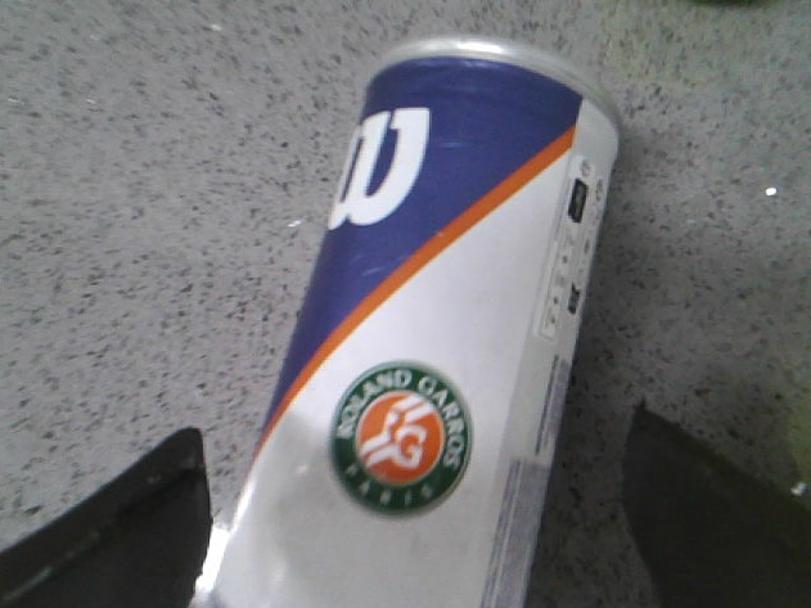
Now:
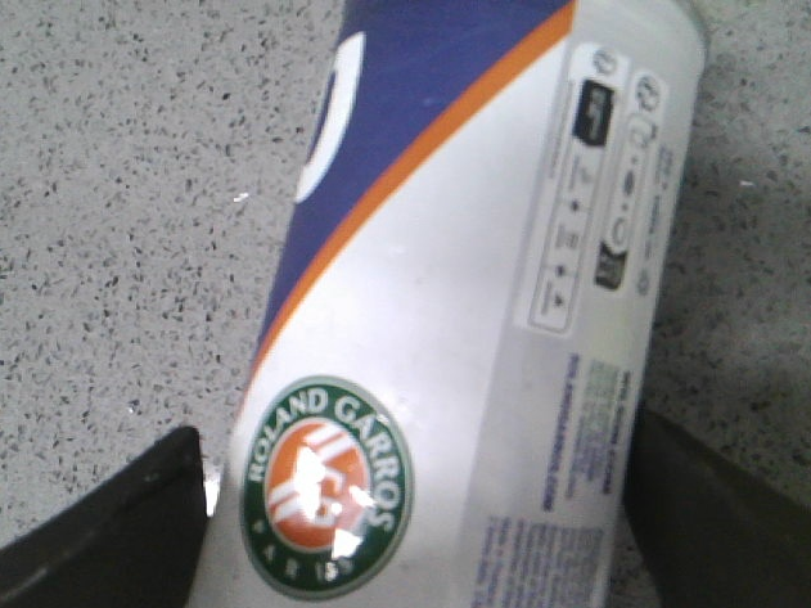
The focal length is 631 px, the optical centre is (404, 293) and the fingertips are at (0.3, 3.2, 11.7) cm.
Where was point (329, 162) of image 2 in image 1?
[400, 201]
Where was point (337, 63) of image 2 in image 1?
[396, 125]
